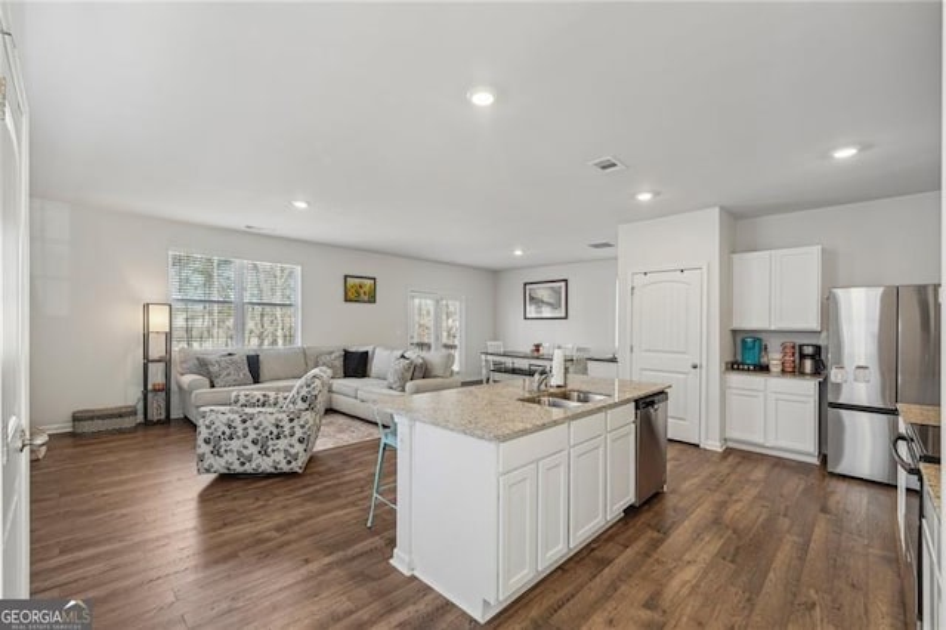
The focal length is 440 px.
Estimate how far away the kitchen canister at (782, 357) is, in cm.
453.5
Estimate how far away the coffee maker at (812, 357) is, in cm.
444.7
